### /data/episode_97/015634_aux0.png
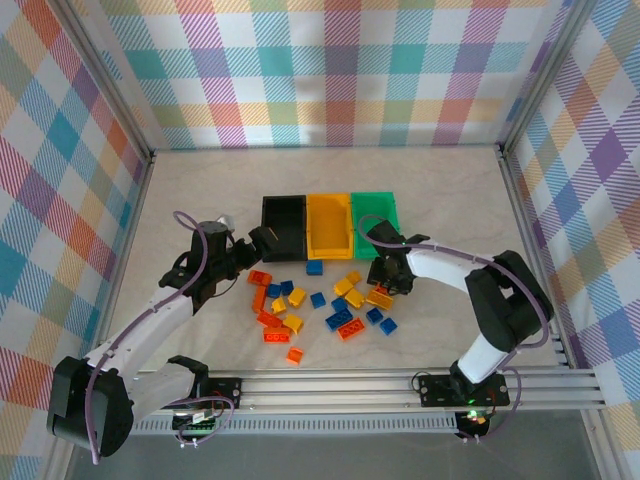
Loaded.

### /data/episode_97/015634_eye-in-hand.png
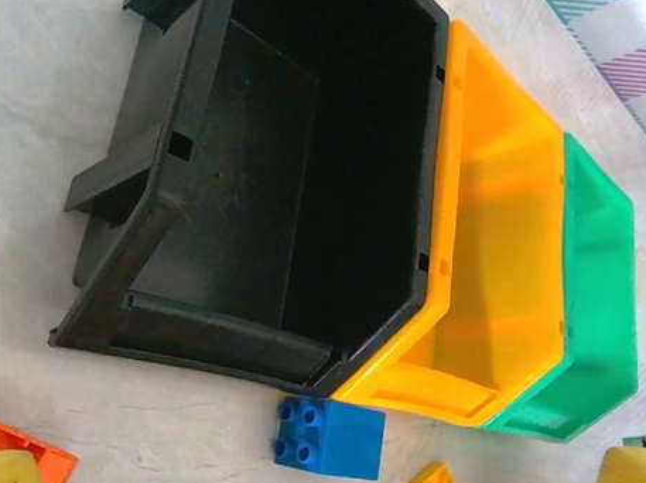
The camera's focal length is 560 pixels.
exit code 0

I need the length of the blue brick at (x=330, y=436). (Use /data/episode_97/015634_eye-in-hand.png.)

About 5 cm.

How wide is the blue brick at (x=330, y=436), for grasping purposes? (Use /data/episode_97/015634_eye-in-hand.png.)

About 3 cm.

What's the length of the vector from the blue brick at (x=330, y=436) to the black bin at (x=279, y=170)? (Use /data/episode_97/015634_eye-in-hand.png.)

About 13 cm.

